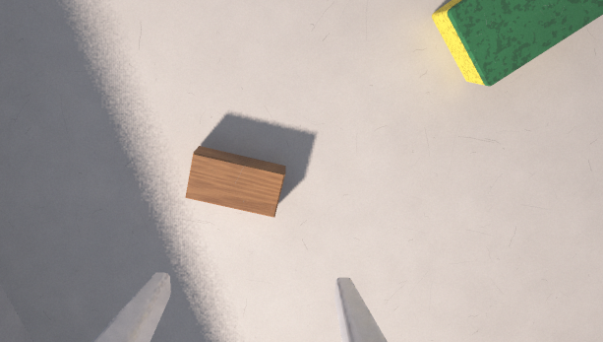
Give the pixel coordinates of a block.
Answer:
(235, 181)

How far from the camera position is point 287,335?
15.71 inches

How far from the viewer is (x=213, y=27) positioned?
323mm

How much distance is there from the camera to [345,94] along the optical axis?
0.339 meters

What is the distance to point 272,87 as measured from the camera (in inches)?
13.25

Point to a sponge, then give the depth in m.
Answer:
(521, 11), 0.289 m

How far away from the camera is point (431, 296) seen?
1.284ft

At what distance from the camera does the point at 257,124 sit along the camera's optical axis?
13.55 inches

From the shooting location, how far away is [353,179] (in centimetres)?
35.9

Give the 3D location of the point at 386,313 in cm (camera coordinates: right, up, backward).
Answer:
(7.7, -13.1, -39.5)

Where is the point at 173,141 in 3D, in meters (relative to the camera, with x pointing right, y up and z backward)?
(-0.102, 0.023, -0.346)

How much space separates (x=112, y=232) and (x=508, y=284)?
35.0 cm

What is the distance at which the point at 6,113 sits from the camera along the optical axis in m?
0.336

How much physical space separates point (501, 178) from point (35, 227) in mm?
392
